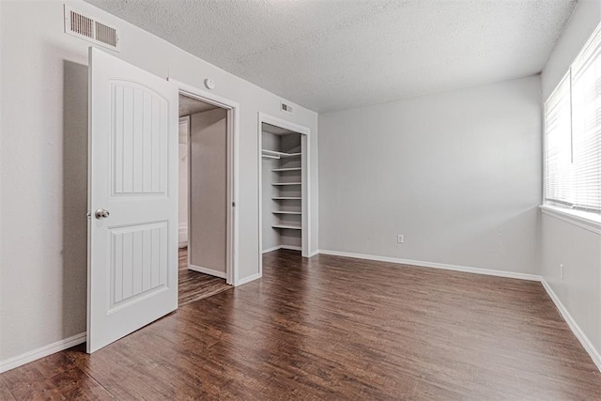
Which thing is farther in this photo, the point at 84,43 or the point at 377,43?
the point at 377,43

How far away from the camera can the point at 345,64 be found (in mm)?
3207

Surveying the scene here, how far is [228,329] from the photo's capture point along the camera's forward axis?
93.5 inches

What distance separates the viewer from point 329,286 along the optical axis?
3.44 metres

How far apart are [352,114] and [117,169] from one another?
3.73 m

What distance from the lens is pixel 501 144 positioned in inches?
148

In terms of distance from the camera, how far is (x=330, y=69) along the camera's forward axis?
336 cm

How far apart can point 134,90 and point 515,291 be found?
4206 millimetres

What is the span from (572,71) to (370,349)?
277 cm

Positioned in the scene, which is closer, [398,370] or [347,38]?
[398,370]

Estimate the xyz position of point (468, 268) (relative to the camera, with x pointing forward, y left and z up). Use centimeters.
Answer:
(403, -230, -93)

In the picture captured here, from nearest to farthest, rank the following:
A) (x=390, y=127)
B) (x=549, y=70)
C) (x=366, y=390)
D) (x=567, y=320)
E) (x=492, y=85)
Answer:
(x=366, y=390) < (x=567, y=320) < (x=549, y=70) < (x=492, y=85) < (x=390, y=127)

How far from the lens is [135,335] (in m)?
2.25

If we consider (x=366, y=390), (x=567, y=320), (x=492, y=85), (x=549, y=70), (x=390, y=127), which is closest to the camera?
(x=366, y=390)

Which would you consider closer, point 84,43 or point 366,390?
point 366,390

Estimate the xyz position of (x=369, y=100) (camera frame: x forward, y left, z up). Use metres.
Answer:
(4.52, -1.06, 1.53)

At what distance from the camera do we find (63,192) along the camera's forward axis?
208 centimetres

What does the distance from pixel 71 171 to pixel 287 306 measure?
210 cm

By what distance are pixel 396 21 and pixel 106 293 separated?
120 inches

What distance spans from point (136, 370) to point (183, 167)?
5.43 m

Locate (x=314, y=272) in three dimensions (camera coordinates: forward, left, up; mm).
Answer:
(4059, -188, -999)

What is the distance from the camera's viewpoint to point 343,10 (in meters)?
2.25

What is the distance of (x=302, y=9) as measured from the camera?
2236 mm
